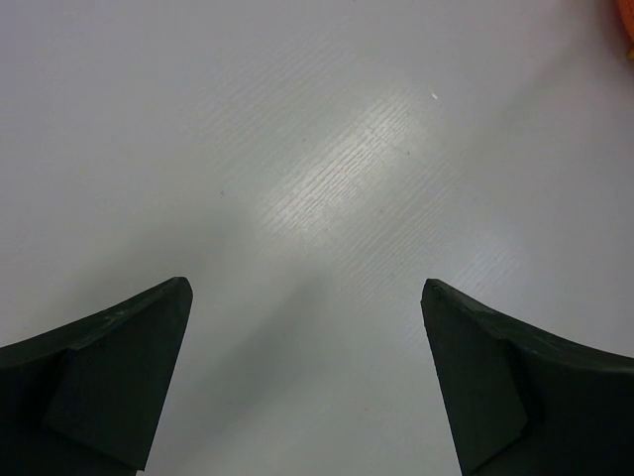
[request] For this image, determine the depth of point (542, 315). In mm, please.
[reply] 305 millimetres
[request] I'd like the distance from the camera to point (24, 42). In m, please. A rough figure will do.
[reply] 0.23 metres
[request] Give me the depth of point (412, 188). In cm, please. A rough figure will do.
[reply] 28 centimetres
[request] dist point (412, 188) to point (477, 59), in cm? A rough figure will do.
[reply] 11 centimetres
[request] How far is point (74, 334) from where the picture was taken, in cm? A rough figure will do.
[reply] 9 centimetres
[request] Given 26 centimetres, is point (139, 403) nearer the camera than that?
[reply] Yes
